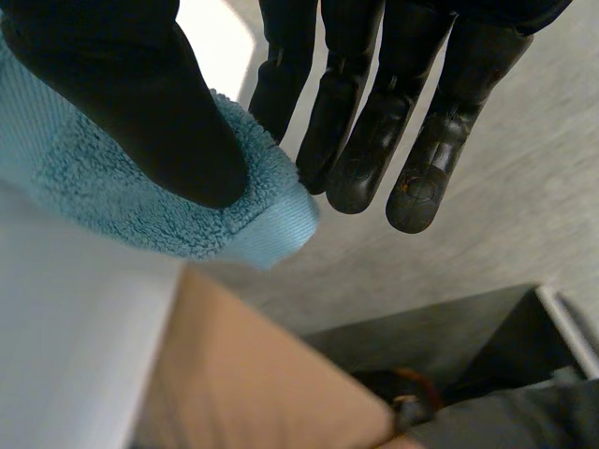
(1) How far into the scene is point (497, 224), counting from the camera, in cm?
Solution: It's roughly 86.8 centimeters from the lens.
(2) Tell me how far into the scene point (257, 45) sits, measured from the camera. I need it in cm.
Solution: Roughly 63.2 centimeters.
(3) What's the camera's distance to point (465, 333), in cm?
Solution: About 114.7 centimeters.
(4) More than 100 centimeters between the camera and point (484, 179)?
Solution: No
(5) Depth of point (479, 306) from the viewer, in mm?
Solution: 1063 millimeters or so.
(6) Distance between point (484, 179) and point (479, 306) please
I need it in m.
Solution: The distance is about 0.452 meters.
